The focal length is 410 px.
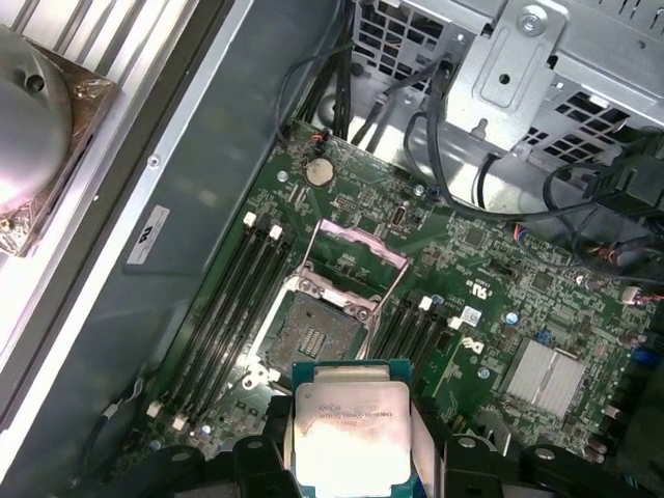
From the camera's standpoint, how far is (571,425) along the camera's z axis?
29.2 centimetres

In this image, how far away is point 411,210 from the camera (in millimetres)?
302

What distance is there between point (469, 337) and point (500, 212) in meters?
0.099

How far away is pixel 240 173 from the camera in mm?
273

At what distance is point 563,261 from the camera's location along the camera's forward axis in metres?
0.300

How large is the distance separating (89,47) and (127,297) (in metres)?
0.255

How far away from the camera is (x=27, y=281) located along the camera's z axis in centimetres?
32.5

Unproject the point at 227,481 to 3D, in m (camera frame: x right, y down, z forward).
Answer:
(-0.025, 0.057, 0.101)

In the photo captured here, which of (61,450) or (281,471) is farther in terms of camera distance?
(61,450)

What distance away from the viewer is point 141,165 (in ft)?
0.507

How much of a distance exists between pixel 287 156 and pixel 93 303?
0.612 feet

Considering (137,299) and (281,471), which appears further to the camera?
(137,299)

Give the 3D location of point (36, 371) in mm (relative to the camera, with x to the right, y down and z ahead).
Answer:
(-108, 44, 151)

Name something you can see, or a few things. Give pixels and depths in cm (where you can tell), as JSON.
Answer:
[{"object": "green motherboard", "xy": [488, 260], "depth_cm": 30.0}, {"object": "cpu cover", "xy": [365, 242]}]

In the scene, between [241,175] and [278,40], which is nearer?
[278,40]

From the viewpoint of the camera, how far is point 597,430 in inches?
11.50

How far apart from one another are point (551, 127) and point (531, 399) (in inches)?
7.40

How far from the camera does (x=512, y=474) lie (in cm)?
10.4
